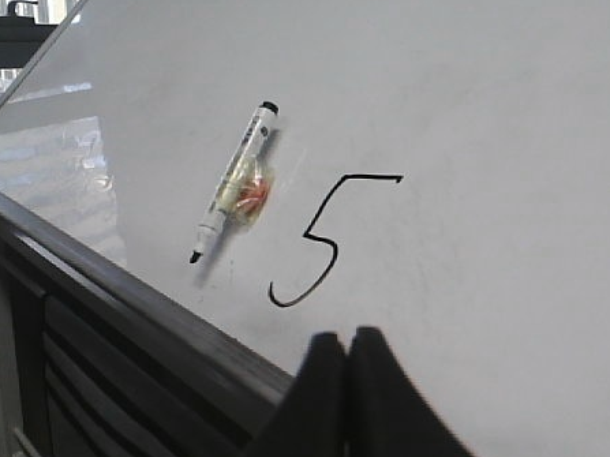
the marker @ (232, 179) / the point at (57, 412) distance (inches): 19
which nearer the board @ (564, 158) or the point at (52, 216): board @ (564, 158)
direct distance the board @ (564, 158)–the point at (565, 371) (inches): 5
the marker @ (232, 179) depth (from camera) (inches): 19
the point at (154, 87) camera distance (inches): 26
